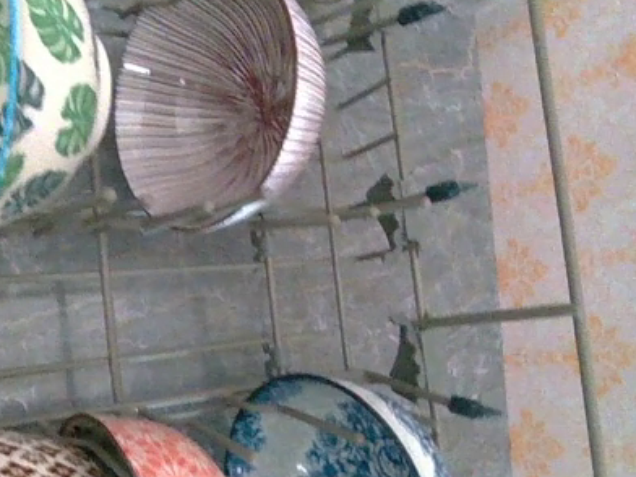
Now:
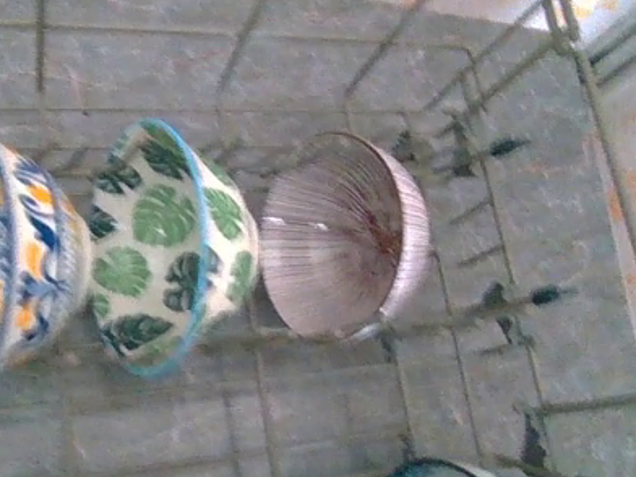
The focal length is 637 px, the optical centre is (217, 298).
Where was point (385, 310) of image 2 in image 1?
[270, 185]
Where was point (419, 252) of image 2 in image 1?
[312, 120]
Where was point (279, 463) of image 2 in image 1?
[122, 375]
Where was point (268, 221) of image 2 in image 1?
[127, 73]
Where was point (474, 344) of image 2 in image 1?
[346, 250]
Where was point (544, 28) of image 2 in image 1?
out of view
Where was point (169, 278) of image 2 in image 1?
out of view
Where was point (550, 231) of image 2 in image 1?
[430, 135]
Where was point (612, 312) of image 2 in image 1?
[478, 227]
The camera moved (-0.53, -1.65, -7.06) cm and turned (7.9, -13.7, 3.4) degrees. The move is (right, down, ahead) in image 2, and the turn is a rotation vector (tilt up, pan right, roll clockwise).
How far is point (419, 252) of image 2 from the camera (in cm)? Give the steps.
Match in image 1: (312, 120)
Lens distortion: small
Corrected for the turn = (312, 120) rotated by (-7.9, 13.7, -3.4) degrees = (462, 194)
Parallax in y = 194 - 252 = -58 px
Pixels from centre = 194 - 298 = -104 px
Depth = (focal length · move down - pixels from centre · move ahead) / parallax = (637 · (-1.65) - (-104) · (-7.06)) / (-58) = (-1051.05 - 734.24) / (-58) = -1785.29 / (-58) = 30.8 cm
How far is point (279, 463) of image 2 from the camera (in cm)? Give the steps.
Match in image 1: (122, 375)
Lens distortion: small
Corrected for the turn = (122, 375) rotated by (-7.9, 13.7, -3.4) degrees = (282, 467)
Parallax in y = 467 - 463 = 4 px, too small to triangulate
Depth by eye ≈ 38.4 cm
